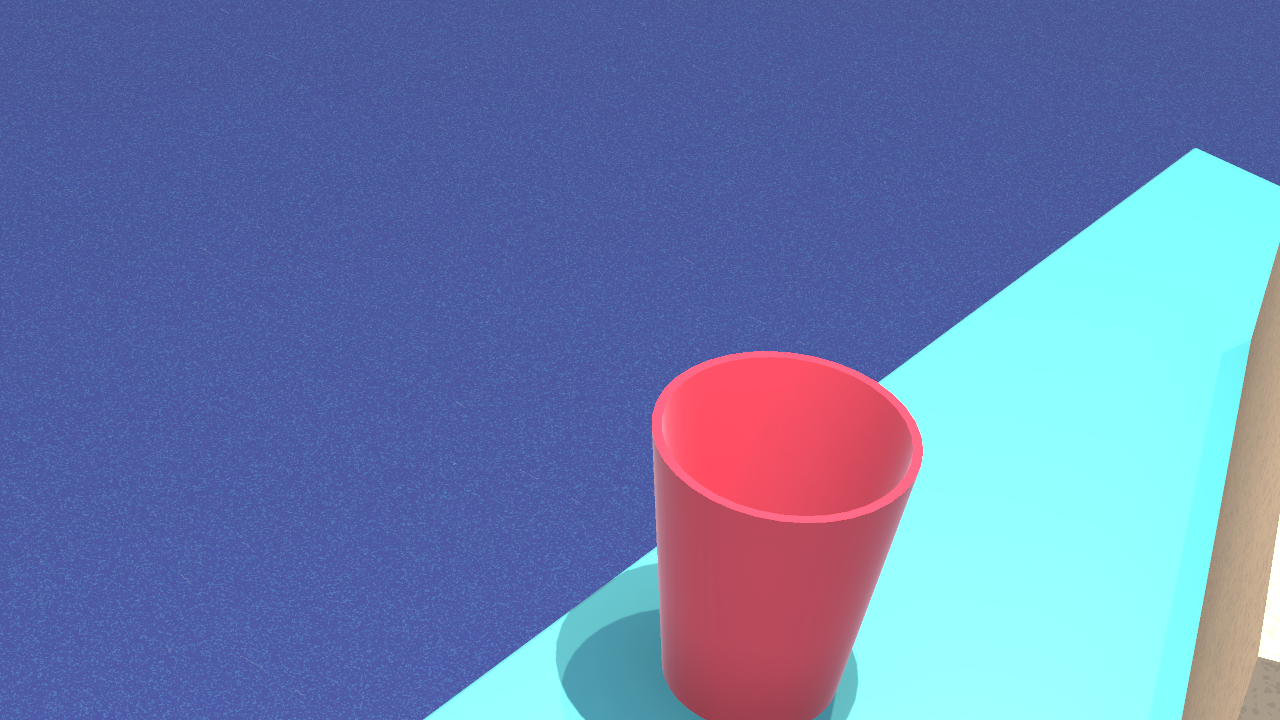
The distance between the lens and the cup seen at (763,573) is 73 cm.
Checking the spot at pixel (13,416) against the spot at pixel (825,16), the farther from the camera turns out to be the spot at pixel (825,16).
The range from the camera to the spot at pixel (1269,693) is 58 cm.
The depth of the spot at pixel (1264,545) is 64 cm.
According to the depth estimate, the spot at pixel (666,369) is 247 cm from the camera.
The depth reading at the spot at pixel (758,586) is 73 cm.
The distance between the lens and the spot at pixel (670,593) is 76 cm.
